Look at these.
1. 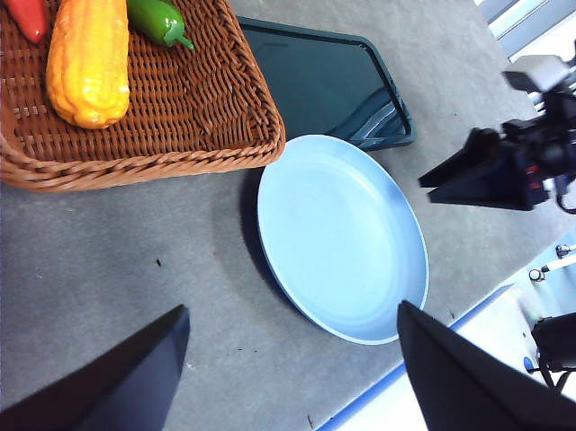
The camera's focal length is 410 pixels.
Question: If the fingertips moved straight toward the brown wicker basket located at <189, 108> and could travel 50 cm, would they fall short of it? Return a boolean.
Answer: false

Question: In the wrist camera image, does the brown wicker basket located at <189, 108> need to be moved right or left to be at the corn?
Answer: left

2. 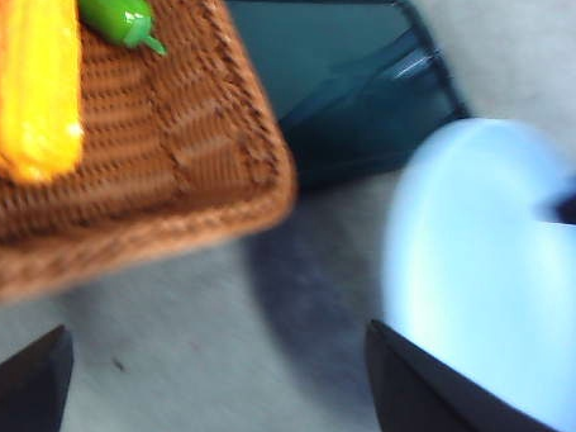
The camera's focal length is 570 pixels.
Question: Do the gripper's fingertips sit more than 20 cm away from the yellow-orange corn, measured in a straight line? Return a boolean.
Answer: false

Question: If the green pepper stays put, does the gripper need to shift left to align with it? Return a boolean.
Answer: true

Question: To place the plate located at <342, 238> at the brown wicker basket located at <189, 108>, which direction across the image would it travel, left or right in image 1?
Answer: left

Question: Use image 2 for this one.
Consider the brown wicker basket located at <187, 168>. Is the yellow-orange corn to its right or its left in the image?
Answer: left

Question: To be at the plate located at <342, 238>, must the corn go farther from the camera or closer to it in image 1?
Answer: farther

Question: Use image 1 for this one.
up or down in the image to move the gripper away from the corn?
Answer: down

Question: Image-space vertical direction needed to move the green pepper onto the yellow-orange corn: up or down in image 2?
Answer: down

